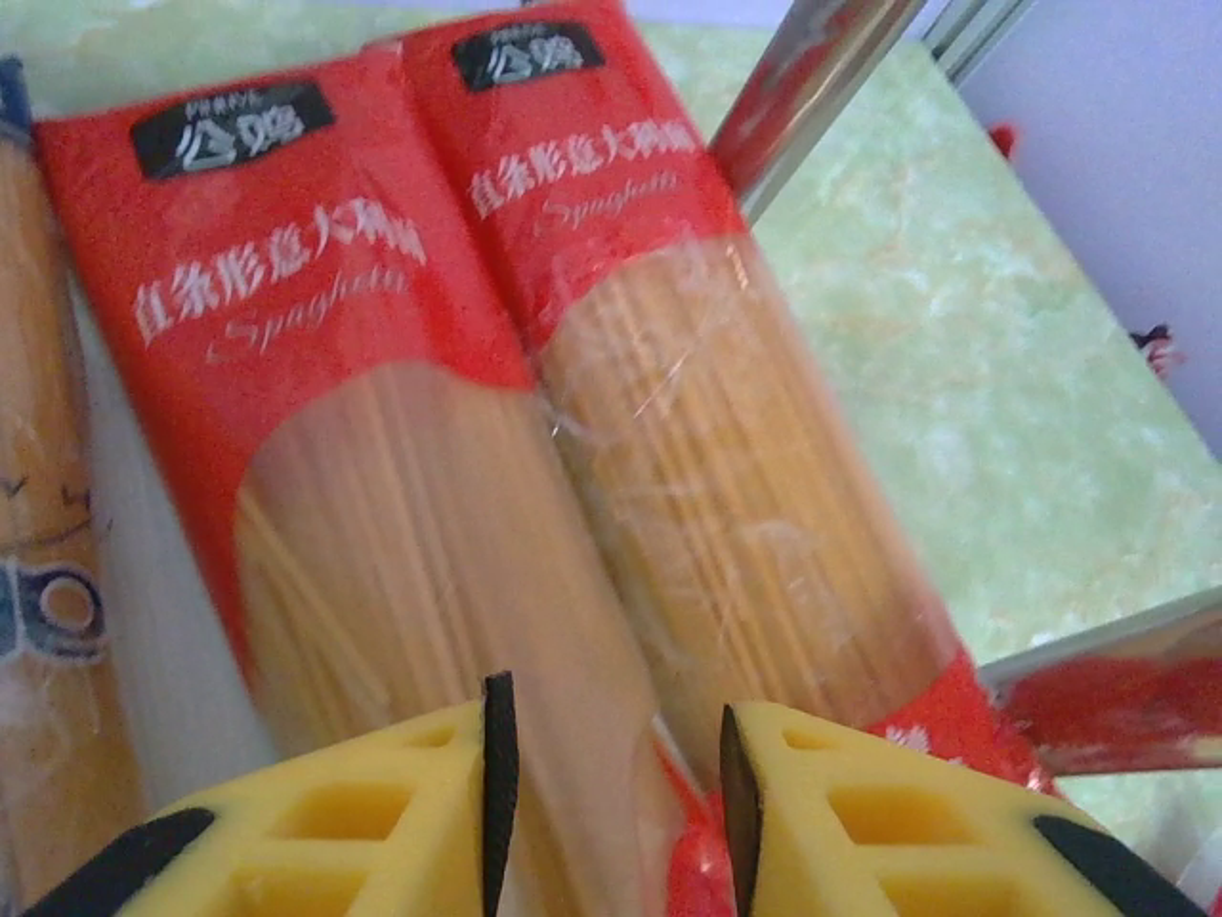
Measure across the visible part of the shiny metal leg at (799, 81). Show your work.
Actual size: about 2.3 cm
Opposite edges: (764, 55), (838, 112)
Size in the image = sqrt((838 - 764)^2 + (112 - 55)^2) = 93 px
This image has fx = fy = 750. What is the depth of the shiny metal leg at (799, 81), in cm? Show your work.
Distance from the camera = focal length * actual size / size in the image = 750 * 2.3 / 93 = 18.5 cm
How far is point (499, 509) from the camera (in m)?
0.132
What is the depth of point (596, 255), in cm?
17.5
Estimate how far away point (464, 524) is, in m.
0.129
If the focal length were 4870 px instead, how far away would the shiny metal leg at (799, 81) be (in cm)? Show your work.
Distance from the camera = focal length * actual size / size in the image = 4870 * 2.3 / 93 = 120.4 cm
